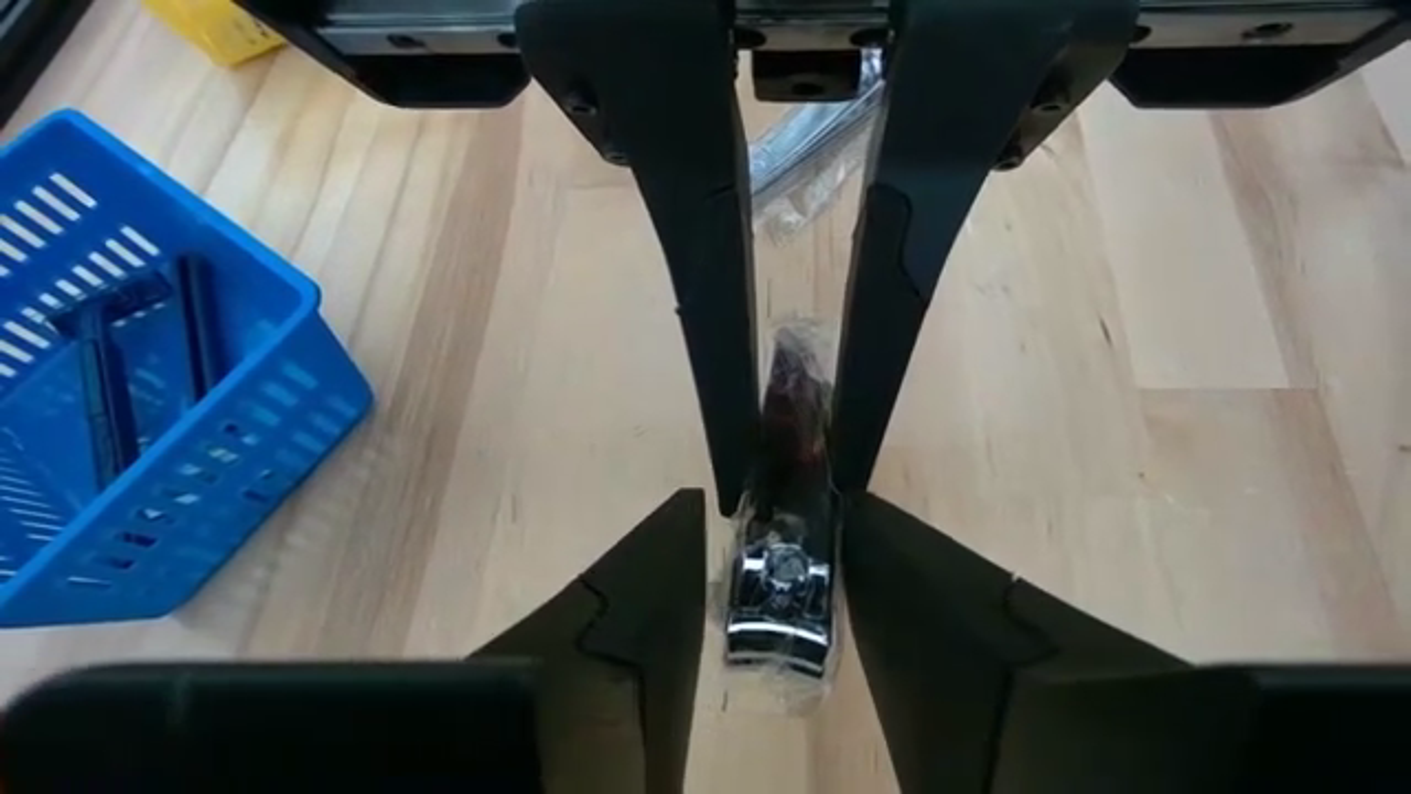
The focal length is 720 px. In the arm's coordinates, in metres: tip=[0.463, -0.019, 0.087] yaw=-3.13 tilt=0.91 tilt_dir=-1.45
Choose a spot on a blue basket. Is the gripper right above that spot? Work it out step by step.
Blue basket: pixel (115, 548)
Where the gripper would land: (800, 656)
Offset right in the image ~ -0.167 m
Offset up in the image ~ 0.021 m
Image right, in the arm's axes = (cos(yaw), sin(yaw)) = (cos(-3.13), sin(-3.13)) = (-1.000, -0.012)
Image up, in the arm's axes = (-sin(yaw), cos(yaw)) = (0.012, -1.000)
Move = offset right * image right + offset up * image up = -0.167 * (-1.000, -0.012) + 0.021 * (0.012, -1.000) = (0.167, -0.019) m
Target = tip + move = (0.463, -0.019) + (0.167, -0.019) = (0.630, -0.038) m
Length of the move = sqrt(0.167**2 + (-0.019)**2) = 0.168 m
Lined up (within 0.02 m)? 0.168 >= 0.02, so no
